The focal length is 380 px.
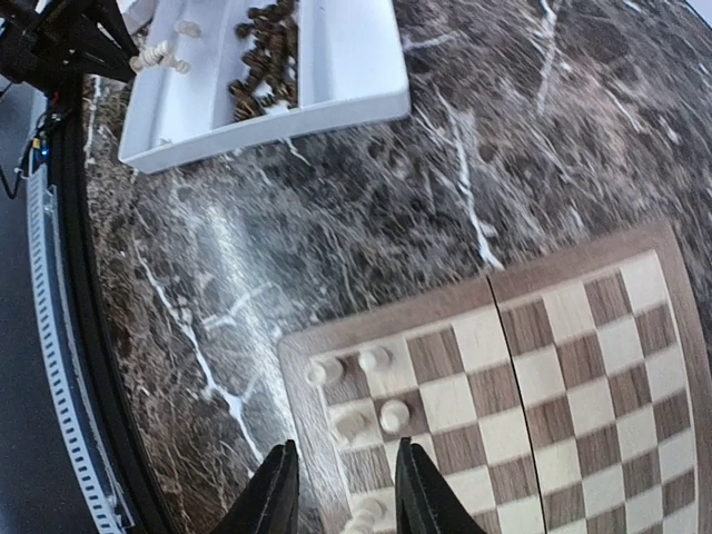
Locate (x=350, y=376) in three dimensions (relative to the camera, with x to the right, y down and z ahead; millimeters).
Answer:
(3, 68, 232)

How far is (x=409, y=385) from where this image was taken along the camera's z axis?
0.728ft

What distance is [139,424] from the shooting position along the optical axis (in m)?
0.292

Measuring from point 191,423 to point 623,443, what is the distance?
32.0cm

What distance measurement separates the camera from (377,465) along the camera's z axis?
0.714ft

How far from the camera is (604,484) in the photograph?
0.584 ft

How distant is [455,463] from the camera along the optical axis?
0.206 m

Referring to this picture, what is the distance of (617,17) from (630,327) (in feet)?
0.979

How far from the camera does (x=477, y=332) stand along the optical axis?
0.218m

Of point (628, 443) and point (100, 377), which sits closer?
point (628, 443)

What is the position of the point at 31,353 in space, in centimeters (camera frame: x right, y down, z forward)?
(-37.7, 10.3, 34.3)

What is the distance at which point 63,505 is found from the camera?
11.77 inches

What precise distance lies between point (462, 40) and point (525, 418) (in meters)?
0.300

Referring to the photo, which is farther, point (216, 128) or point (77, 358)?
point (77, 358)

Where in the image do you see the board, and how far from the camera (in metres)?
[579, 345], 0.200 metres

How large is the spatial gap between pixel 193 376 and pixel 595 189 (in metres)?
0.345

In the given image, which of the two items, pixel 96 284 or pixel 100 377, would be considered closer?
pixel 100 377

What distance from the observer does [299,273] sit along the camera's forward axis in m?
0.279
